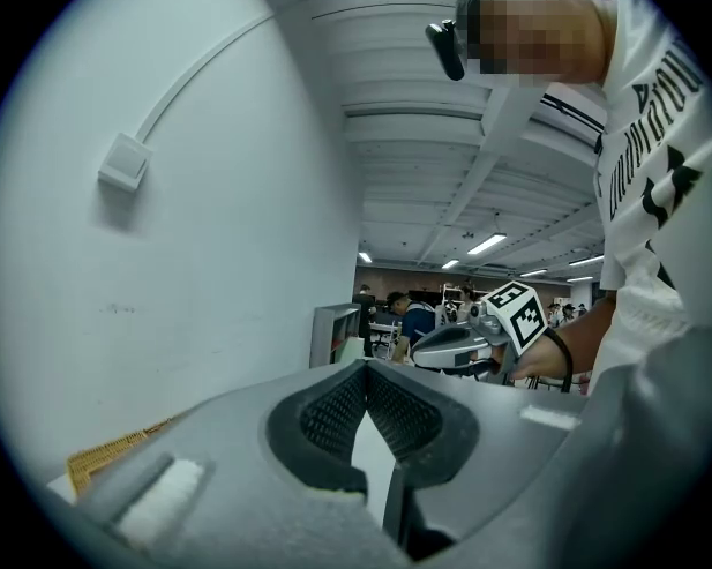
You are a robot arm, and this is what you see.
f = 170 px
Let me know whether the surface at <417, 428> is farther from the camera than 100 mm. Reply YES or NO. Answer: NO.
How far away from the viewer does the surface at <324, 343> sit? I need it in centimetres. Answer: 110.1 cm.
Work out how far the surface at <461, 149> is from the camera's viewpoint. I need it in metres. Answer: 1.296 m.
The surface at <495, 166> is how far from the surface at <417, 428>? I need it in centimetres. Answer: 242.7 cm.
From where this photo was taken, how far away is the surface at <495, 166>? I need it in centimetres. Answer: 137.3 cm.
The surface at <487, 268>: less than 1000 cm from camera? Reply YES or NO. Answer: YES.
